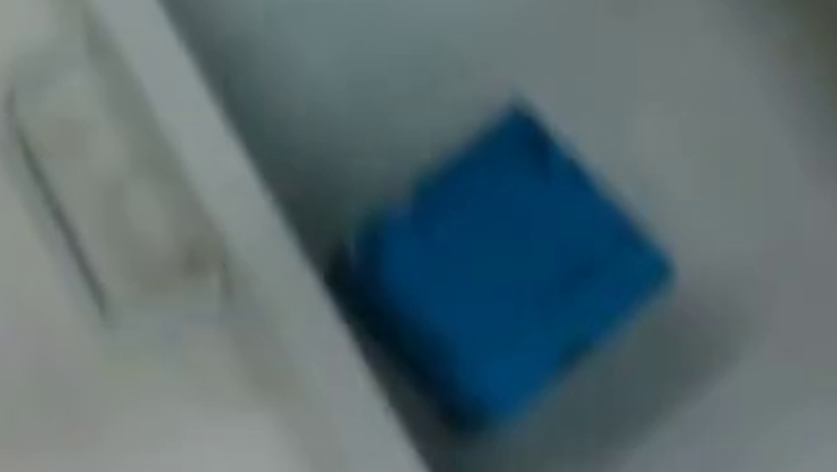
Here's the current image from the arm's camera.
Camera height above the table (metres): 0.365
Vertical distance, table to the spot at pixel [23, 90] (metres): 0.000
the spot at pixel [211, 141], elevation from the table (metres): 0.081
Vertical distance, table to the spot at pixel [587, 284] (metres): 0.065
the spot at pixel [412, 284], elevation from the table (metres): 0.063
